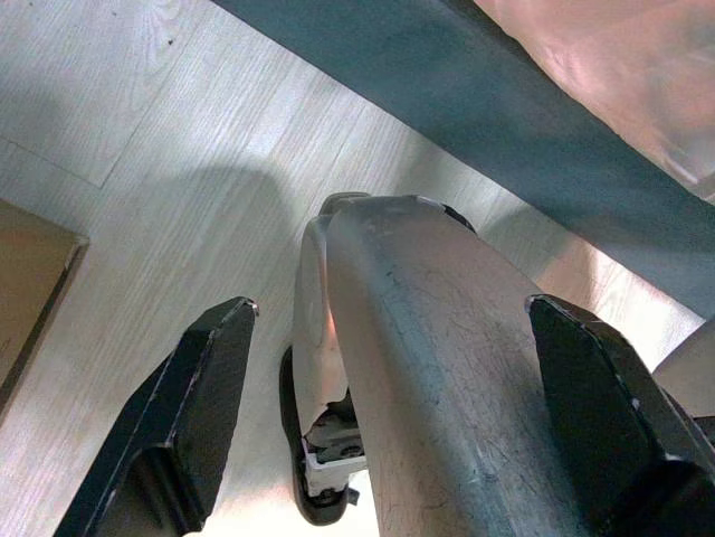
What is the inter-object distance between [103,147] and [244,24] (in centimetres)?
21.0

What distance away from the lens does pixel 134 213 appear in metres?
0.514

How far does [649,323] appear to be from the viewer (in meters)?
0.676

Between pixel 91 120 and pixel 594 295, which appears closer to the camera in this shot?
pixel 91 120

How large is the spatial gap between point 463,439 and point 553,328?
0.101ft

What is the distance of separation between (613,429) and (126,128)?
0.563 metres

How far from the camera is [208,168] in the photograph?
0.530 m

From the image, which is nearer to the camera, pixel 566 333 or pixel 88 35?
pixel 566 333

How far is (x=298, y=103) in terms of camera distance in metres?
0.537

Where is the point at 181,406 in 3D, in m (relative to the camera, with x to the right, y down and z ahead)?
(-0.029, 0.022, 0.072)

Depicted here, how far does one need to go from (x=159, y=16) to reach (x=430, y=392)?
1.802ft

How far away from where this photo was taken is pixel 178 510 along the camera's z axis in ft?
0.245

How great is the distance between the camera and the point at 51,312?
48.4 centimetres

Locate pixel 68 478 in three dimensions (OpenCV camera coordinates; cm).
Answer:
(-32.2, 23.2, 49.7)

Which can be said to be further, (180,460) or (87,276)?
(87,276)

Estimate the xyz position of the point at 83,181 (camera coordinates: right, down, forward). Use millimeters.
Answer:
(-308, -94, 501)

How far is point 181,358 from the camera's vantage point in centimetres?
8.0

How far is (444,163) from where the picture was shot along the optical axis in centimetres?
58.3

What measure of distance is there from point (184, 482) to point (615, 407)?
0.071 meters

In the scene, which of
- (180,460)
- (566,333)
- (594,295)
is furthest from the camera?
(594,295)

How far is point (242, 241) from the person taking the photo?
542 mm

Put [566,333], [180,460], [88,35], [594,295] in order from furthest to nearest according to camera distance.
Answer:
[594,295] > [88,35] > [566,333] > [180,460]

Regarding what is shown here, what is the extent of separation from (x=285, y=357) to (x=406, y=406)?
44.3 cm
